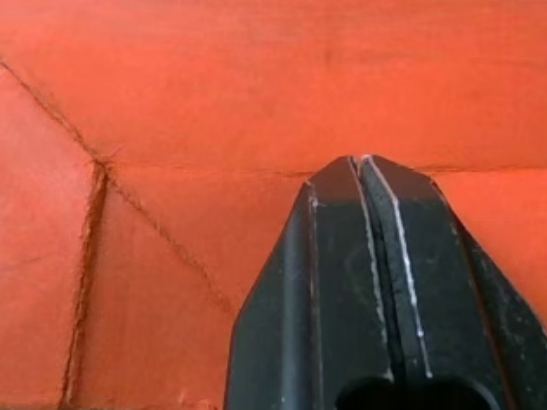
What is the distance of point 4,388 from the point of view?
0.088 meters

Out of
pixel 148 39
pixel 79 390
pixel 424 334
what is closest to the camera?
pixel 424 334

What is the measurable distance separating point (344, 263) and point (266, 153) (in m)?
0.038

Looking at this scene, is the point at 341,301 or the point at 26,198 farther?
the point at 26,198

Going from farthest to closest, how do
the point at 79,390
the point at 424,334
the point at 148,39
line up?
the point at 148,39 > the point at 79,390 > the point at 424,334

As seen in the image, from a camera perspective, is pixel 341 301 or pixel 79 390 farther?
pixel 79 390

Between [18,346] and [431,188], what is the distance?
0.055 metres

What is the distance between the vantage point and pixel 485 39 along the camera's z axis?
11.3 centimetres

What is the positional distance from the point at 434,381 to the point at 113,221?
5.4 centimetres

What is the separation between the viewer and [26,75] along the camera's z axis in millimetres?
112

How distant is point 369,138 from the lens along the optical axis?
0.337 feet

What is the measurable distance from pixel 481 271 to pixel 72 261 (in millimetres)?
54

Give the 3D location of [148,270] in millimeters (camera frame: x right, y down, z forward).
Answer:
(-17, 9, 94)

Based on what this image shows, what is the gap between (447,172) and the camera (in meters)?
0.101

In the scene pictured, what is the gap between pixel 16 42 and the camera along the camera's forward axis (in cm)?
11.5

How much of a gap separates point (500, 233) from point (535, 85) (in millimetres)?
31

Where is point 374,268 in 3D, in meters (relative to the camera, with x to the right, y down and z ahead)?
(0.010, 0.006, 0.068)

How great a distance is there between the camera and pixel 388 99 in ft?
0.343

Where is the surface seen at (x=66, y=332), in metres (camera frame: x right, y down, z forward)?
(-0.026, 0.016, 0.089)

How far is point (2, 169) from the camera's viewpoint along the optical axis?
104mm

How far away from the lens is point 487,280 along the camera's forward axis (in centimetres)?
6.9

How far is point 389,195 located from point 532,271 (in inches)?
1.35
